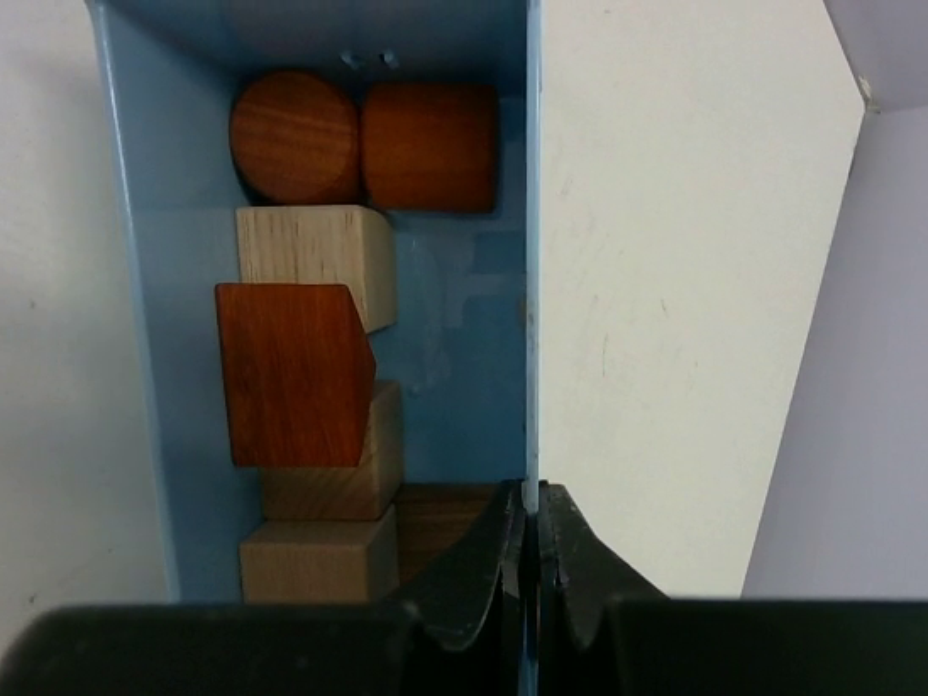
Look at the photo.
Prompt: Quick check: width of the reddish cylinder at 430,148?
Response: Looks like 3.3 cm.

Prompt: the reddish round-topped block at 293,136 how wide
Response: Maybe 3.0 cm.

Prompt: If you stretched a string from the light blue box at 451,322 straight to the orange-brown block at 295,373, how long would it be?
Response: Looks like 5.0 cm.

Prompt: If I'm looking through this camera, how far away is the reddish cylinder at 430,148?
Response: 16.3 cm.

